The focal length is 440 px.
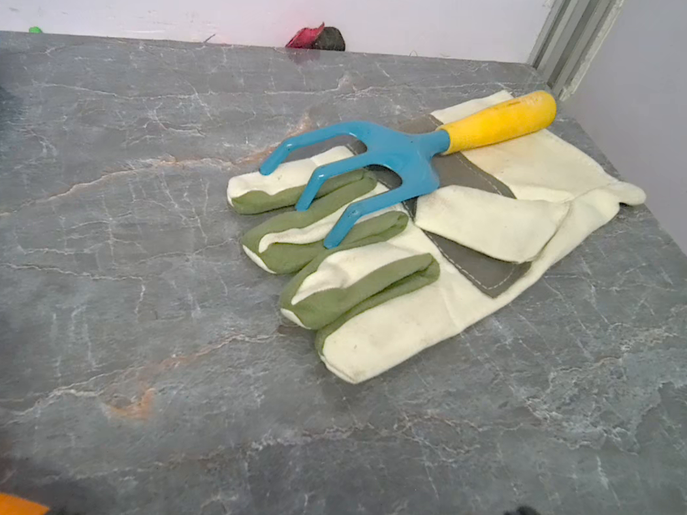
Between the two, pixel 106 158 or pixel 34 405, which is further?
pixel 106 158

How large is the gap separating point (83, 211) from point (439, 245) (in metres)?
0.19

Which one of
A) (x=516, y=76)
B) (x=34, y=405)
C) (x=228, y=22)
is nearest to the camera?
(x=34, y=405)

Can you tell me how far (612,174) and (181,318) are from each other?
1.052ft

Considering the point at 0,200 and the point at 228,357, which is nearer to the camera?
the point at 228,357

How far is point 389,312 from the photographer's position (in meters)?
0.20

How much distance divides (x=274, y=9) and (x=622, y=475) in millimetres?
370

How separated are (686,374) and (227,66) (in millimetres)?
347

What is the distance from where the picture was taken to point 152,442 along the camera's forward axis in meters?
0.15

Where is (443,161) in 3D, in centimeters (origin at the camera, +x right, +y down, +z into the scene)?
(6.4, -5.9, 31.2)

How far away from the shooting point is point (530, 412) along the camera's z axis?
0.652 feet

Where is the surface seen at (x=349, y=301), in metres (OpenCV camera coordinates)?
(0.002, 0.019, 0.198)

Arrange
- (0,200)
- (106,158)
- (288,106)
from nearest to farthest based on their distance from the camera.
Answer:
(0,200), (106,158), (288,106)

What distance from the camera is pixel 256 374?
182 mm

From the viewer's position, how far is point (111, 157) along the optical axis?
255 millimetres

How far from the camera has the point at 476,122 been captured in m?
0.32

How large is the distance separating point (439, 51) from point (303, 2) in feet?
0.43

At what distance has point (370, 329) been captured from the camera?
19.3 cm

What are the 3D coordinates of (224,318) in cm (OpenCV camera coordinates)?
(-5.6, 2.6, 19.7)

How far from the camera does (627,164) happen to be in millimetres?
396

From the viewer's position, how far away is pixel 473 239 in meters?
0.25

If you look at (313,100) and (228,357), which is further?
(313,100)
